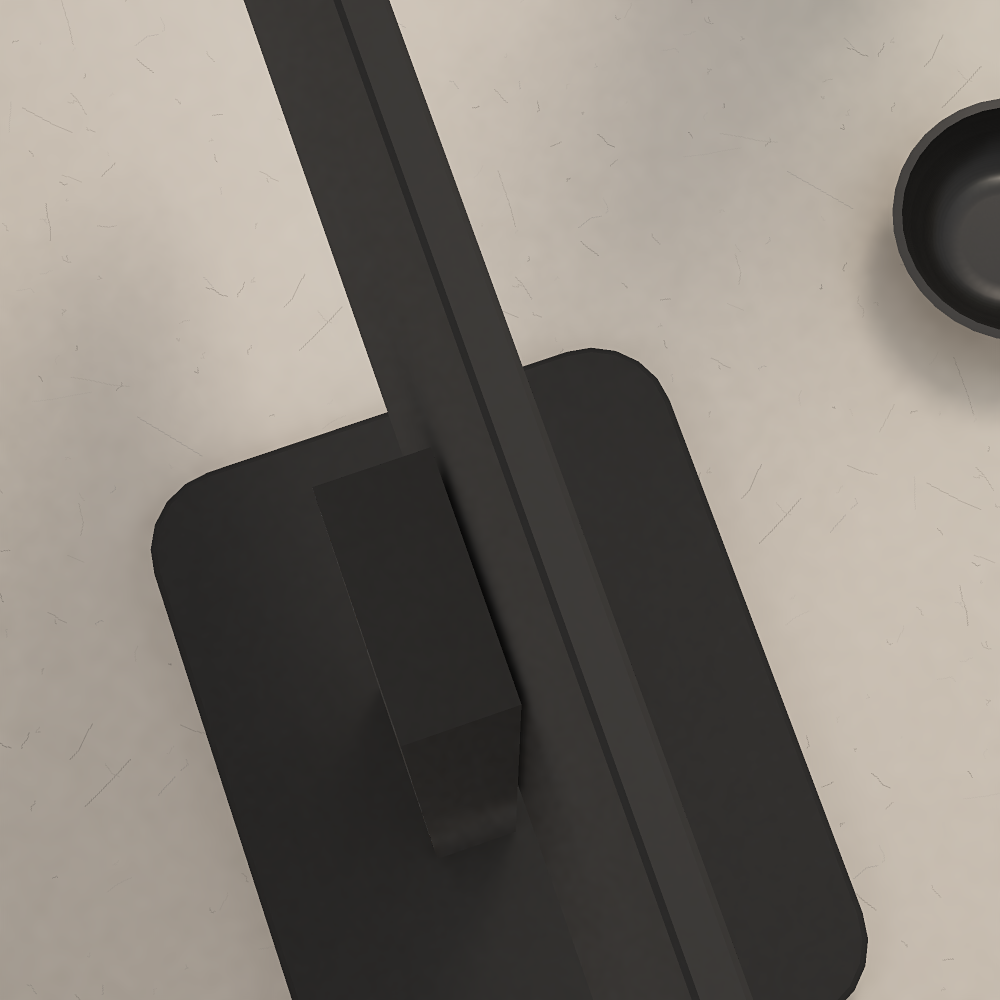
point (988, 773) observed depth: 30 in
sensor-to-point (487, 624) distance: 19 in
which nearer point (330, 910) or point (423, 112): point (423, 112)
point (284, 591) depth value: 30 in
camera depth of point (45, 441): 31 in
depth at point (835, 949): 29 in
